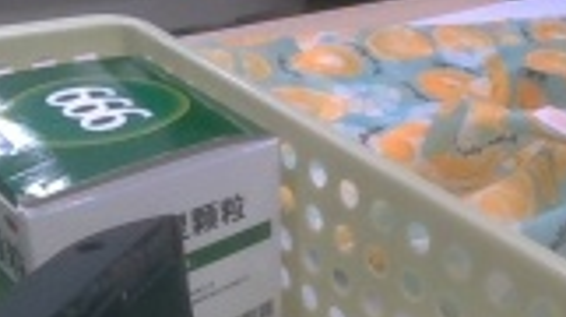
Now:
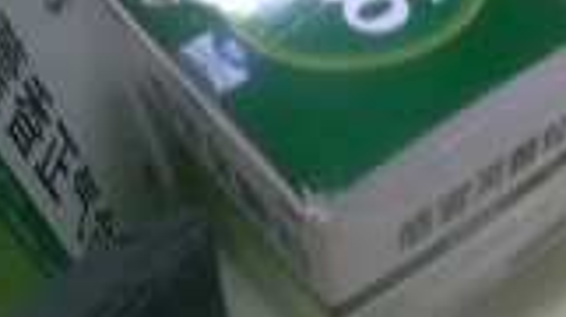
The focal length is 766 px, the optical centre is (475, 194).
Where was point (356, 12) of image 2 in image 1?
[89, 122]
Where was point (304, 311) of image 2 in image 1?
out of view
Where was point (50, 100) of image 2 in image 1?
out of view
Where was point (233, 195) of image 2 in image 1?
out of view
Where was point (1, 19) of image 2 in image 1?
out of view
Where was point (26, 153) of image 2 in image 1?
out of view
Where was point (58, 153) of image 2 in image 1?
out of view
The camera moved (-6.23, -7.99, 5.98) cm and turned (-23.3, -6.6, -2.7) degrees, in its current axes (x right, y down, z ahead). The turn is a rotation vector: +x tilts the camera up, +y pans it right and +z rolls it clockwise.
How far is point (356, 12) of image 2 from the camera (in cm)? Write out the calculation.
In image 1: (89, 122)
Lens distortion: small
Without the rotation = (89, 122) rotated by (23.3, 6.6, 2.7) degrees = (163, -230)
Shift in y = -230 - 12 = -242 px
Pixels from centre = -230 - 194 = -424 px
Depth = (focal length × move down - pixels from centre × move ahead) / shift = (766 × (-7.99) - (-424) × 5.98) / (-242) = (-6120.34 - (-2535.52)) / (-242) = -3584.82 / (-242) = 14.8 cm
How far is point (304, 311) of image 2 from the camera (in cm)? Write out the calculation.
In image 1: out of view, so can't triangulate
Estimated depth ≈ 16.5 cm
